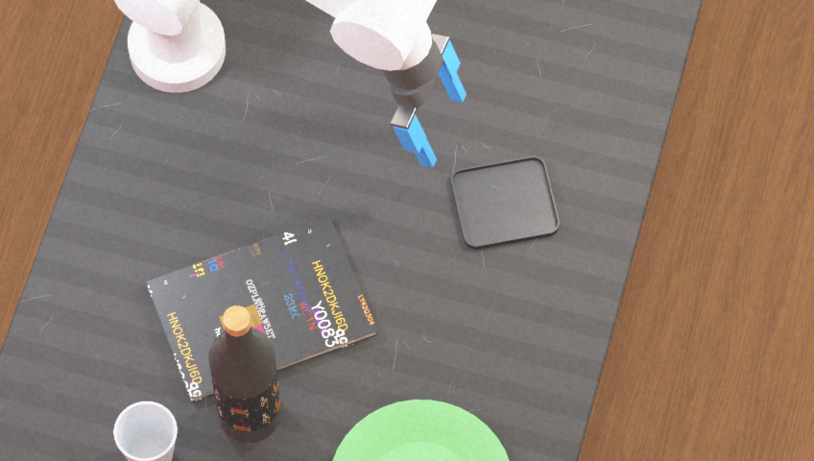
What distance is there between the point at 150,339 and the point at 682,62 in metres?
0.766

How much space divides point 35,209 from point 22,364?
899 millimetres

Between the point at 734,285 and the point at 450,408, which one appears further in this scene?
the point at 734,285

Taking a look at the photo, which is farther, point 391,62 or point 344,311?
point 344,311

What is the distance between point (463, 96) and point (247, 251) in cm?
32.7

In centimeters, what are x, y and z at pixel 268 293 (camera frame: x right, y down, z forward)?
(-17.0, 7.7, 338.8)

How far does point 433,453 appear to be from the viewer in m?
3.314

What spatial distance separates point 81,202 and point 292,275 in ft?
0.937

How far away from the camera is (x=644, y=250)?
421.1 centimetres

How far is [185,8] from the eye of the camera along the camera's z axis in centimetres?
333.6

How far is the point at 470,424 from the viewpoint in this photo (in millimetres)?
3313

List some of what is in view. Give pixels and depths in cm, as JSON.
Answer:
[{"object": "book", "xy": [277, 294], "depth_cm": 338.7}, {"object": "bottle", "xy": [245, 378], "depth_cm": 314.4}]

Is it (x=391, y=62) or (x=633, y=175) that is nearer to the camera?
(x=391, y=62)

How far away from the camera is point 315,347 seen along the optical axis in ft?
11.020

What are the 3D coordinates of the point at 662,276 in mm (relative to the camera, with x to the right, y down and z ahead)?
(387, 69, 4194)

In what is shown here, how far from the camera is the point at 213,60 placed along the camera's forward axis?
3.496m

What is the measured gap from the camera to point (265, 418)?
10.715 feet

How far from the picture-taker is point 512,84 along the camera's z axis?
3522mm
